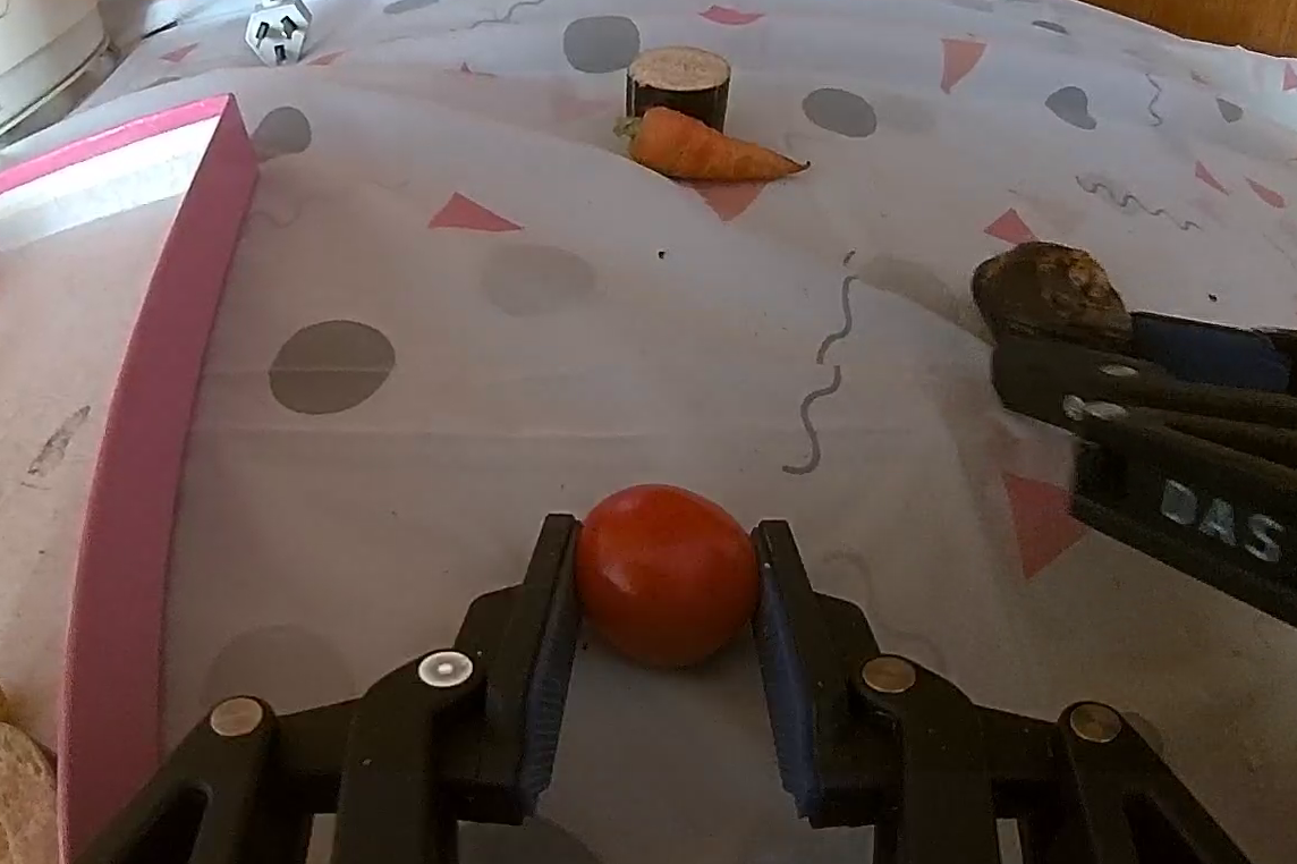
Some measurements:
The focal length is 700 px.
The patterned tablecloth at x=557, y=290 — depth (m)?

about 0.174 m

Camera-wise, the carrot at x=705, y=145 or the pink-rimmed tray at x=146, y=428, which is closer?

the pink-rimmed tray

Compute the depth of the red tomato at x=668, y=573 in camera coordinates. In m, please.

about 0.101 m

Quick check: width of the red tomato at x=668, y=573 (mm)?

about 28 mm

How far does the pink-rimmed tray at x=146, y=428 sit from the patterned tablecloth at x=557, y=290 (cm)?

about 10.3 cm

